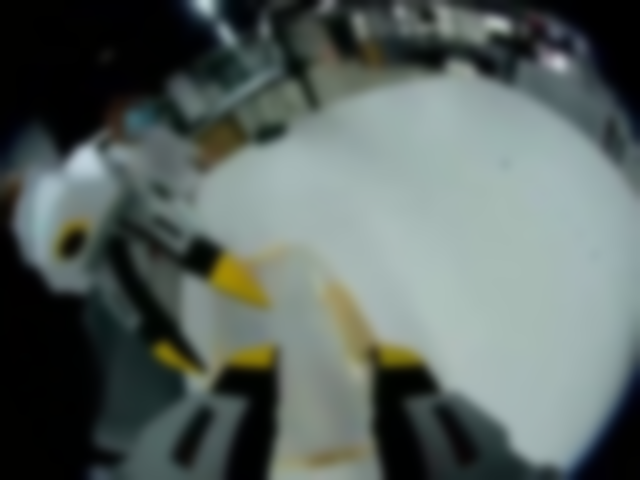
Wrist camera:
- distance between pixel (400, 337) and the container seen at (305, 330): 98 millimeters
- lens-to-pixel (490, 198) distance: 213 millimeters
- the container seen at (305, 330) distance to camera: 213 millimeters
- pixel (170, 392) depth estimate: 199 millimeters
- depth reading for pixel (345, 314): 208 millimeters
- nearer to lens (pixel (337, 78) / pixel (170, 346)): pixel (170, 346)
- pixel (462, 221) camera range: 214 millimeters
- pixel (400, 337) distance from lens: 177 millimeters
